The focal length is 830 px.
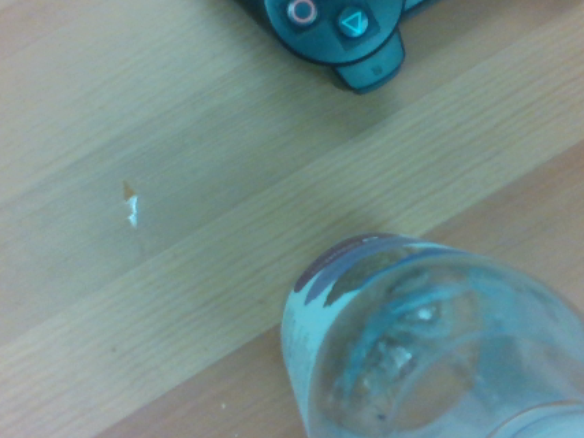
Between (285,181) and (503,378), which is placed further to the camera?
(285,181)

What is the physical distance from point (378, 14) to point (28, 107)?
0.128m

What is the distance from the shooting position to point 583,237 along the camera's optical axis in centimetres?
31.3

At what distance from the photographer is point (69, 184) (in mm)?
295

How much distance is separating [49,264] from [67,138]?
45mm

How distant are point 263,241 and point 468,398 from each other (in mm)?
164

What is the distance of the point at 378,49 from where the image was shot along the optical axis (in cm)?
26.2

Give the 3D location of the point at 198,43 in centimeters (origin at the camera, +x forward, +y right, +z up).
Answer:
(29.9, -3.4, 6.4)

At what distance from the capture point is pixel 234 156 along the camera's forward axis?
11.83 inches

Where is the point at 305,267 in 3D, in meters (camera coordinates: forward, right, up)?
(0.304, 0.005, -0.018)

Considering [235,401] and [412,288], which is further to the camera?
[235,401]

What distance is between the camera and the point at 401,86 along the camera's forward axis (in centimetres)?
30.6

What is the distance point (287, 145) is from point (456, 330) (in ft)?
0.500

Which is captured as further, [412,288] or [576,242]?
[576,242]

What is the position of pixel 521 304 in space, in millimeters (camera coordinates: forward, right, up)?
(166, 45, -17)

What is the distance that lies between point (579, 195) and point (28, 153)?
0.664 feet

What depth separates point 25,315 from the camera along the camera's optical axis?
0.966 ft

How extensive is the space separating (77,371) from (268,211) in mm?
88

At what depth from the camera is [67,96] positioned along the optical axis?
0.295 meters

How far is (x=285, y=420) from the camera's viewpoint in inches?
11.96

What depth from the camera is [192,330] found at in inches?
11.82
